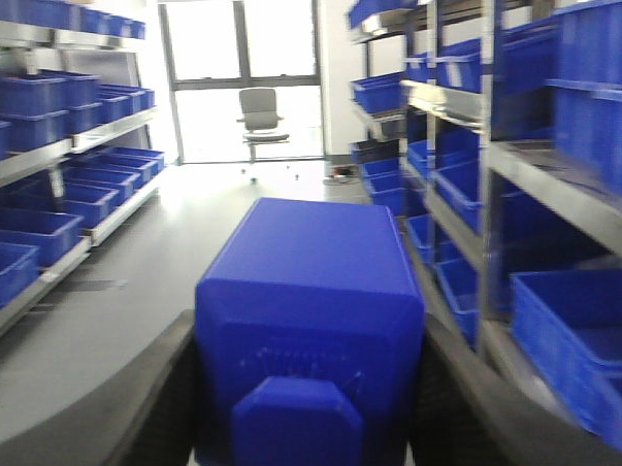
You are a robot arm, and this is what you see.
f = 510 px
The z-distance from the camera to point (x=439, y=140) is 2.0 metres.
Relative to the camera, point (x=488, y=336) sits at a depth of 1.4 metres.
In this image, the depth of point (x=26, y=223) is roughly 2.7 metres.
